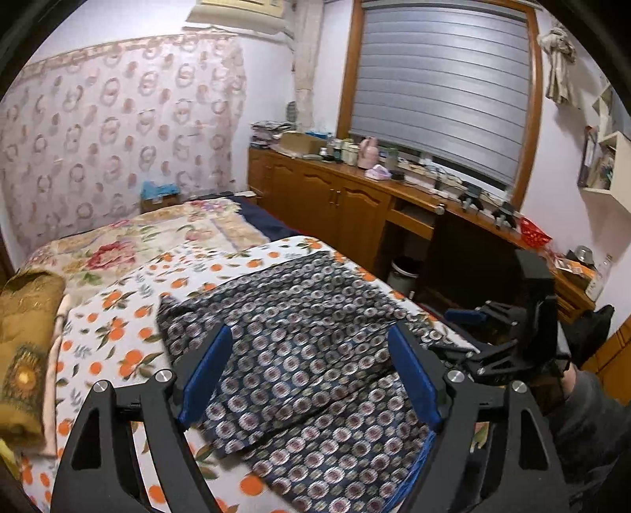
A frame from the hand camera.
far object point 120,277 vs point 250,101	point 250,101
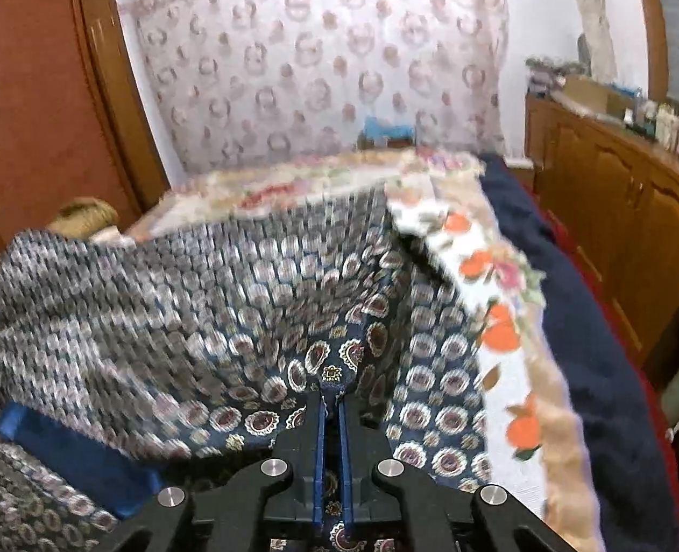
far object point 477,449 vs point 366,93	point 366,93
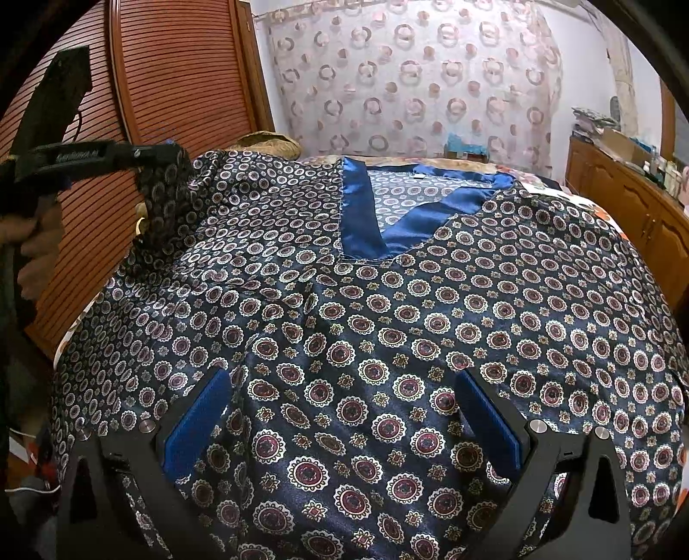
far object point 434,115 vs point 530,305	point 434,115
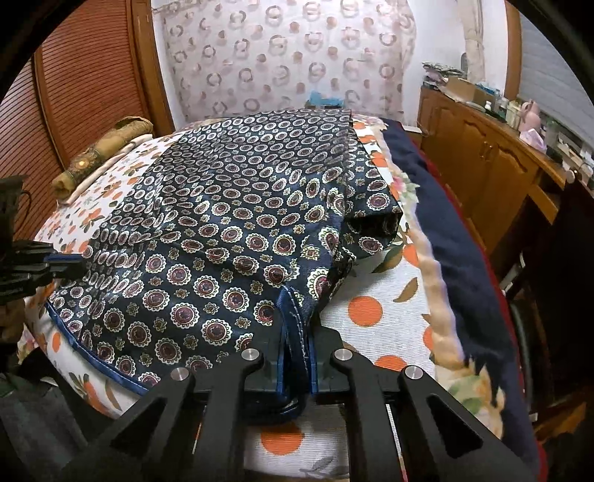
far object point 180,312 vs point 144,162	point 144,162
